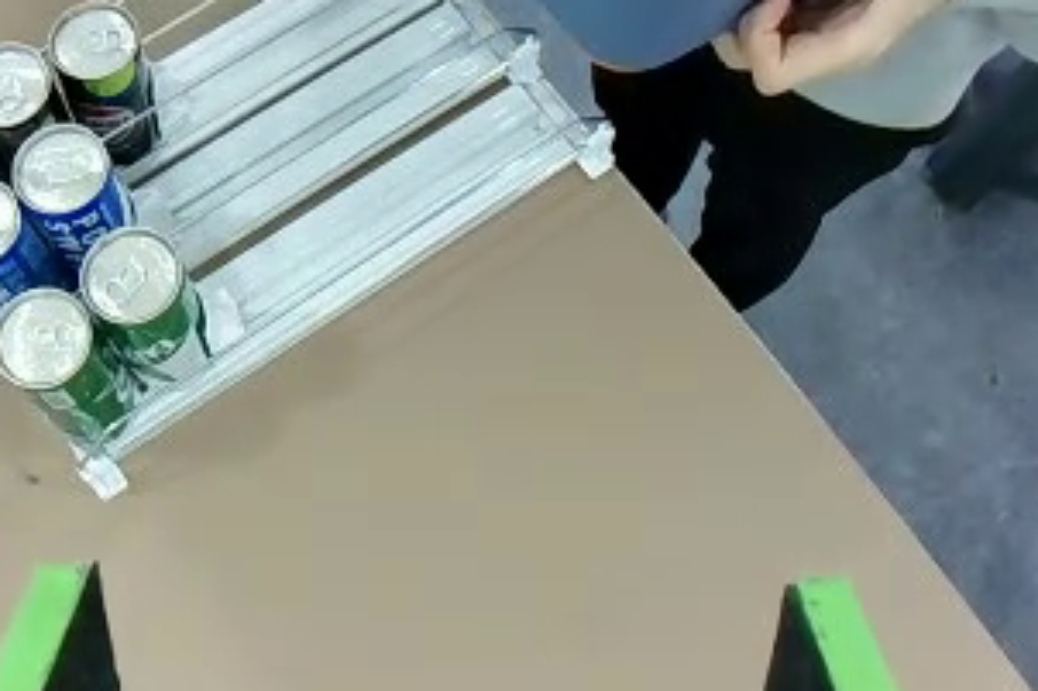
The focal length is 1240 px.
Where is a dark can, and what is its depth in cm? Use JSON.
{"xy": [104, 73], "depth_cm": 66.5}
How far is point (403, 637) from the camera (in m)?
0.678
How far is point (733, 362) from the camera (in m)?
0.740
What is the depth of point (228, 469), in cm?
71.1
